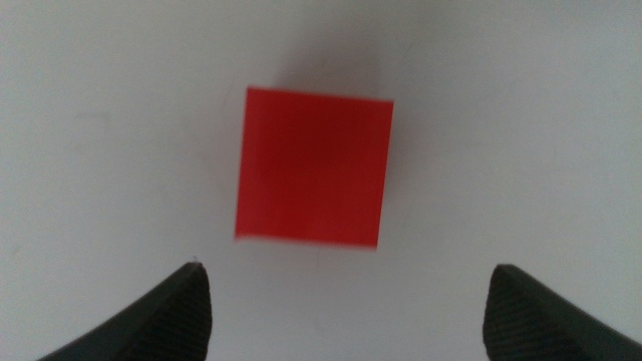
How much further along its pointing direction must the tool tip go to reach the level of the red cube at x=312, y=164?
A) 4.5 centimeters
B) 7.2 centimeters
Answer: A
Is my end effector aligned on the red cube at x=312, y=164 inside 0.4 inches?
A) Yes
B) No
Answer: B
